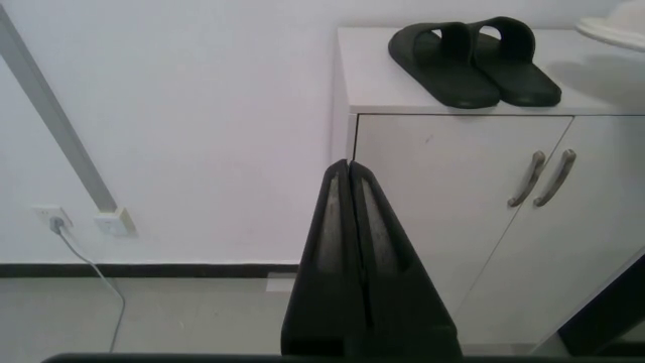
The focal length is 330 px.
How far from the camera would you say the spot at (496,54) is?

45.3 cm

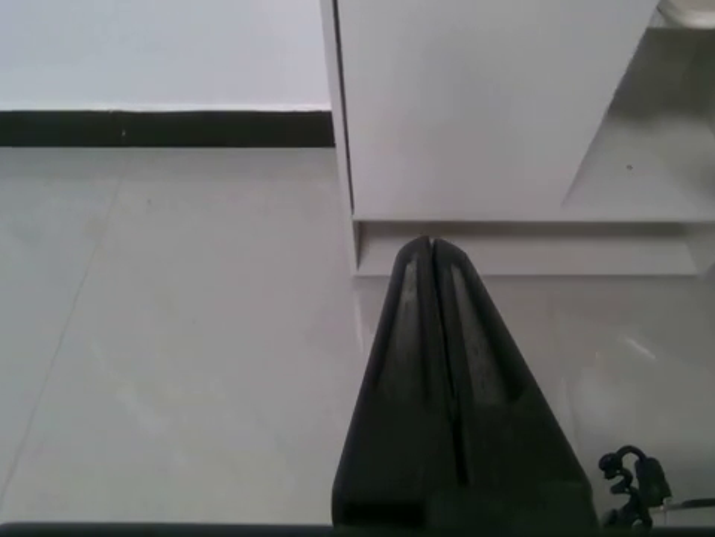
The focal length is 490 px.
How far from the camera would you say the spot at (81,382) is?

66.1 cm

